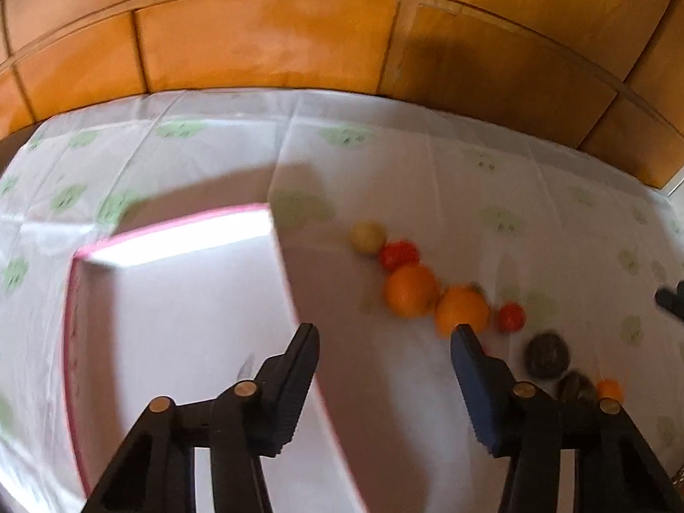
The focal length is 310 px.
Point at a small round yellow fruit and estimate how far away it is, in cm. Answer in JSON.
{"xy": [366, 235], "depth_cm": 23.9}
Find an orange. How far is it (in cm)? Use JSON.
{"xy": [410, 287], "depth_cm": 20.6}
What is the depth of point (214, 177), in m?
0.26
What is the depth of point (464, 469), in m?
0.17
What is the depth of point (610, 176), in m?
0.46
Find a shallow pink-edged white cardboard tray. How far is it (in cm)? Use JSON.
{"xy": [177, 309], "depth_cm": 18.3}
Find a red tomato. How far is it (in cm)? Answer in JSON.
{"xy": [396, 253], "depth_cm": 23.2}
